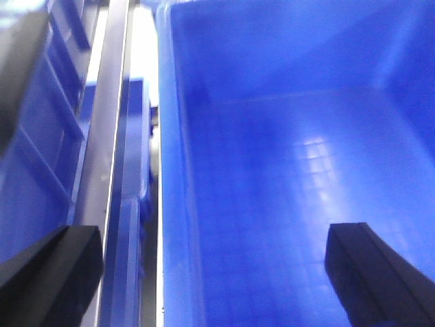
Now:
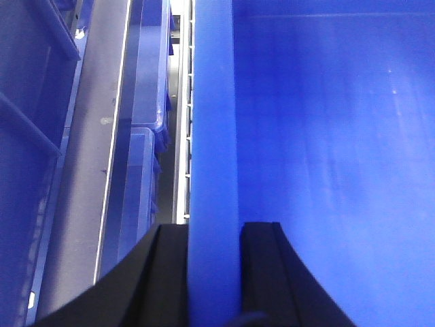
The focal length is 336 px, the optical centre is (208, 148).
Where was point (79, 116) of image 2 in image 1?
[85, 177]
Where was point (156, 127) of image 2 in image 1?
[141, 197]
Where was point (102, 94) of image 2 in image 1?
[102, 161]
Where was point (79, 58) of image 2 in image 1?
[83, 138]
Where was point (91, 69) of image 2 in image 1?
[93, 144]
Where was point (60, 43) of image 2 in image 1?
[70, 127]
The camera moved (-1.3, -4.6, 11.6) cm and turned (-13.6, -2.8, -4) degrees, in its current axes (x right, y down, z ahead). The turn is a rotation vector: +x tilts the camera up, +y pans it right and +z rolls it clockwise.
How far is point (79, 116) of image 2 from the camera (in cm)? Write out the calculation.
In image 1: (85, 177)
Lens distortion: small
Without the rotation = (85, 177) rotated by (13.6, 2.8, 4) degrees = (103, 89)
Disparity in y = 89 - 116 = -27 px
Pixels from centre = 89 - 148 = -59 px
Depth = (focal length * move down - pixels from centre * move ahead) / disparity = (336 * (-4.6) - (-59) * 11.6) / (-27) = (-1545.6 - (-684.4)) / (-27) = -861.2 / (-27) = 31.9 cm
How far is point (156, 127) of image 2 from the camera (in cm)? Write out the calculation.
In image 1: (141, 197)
Lens distortion: small
Without the rotation = (141, 197) rotated by (13.6, 2.8, 4) degrees = (158, 113)
Disparity in y = 113 - 127 = -14 px
Pixels from centre = 113 - 148 = -35 px
Depth = (focal length * move down - pixels from centre * move ahead) / disparity = (336 * (-4.6) - (-35) * 11.6) / (-14) = (-1545.6 - (-406)) / (-14) = -1139.6 / (-14) = 81.4 cm
